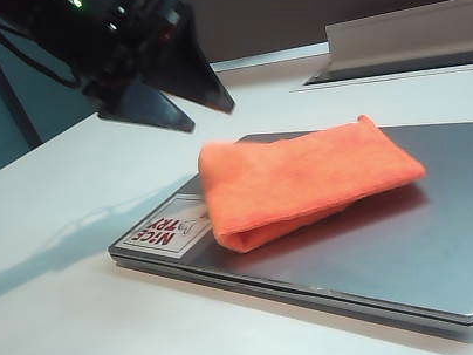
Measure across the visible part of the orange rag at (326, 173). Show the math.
Physical size ≈ 15.7 cm
Endpoints: (206, 202), (407, 154)
Size in pixels = √((407 - 206)² + (202 - 154)²) = 207 px
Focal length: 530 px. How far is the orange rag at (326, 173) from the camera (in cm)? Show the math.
Distance = focal length × physical size / size in pixels = 530 × 15.7 / 207 = 40.2 cm
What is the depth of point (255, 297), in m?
0.381
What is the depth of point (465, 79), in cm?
58.8
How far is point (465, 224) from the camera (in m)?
0.339
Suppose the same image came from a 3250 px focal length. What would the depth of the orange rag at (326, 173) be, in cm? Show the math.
Distance = focal length × physical size / size in pixels = 3250 × 15.7 / 207 = 246.5 cm
